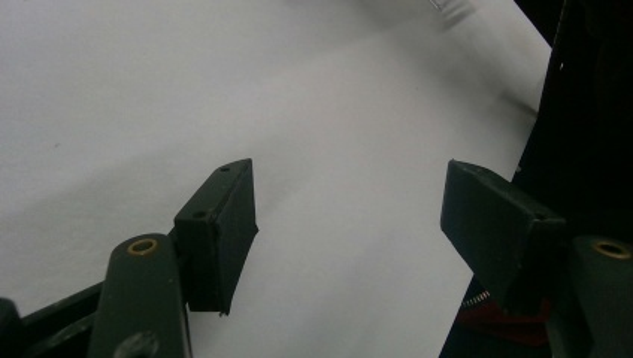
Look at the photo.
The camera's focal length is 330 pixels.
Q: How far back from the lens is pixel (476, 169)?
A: approx. 9.8cm
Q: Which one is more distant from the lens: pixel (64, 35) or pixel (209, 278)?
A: pixel (64, 35)
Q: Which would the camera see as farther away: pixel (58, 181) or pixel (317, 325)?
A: pixel (317, 325)
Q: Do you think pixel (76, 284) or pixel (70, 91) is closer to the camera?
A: pixel (76, 284)
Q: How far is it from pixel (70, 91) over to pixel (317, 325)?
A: approx. 14.2cm
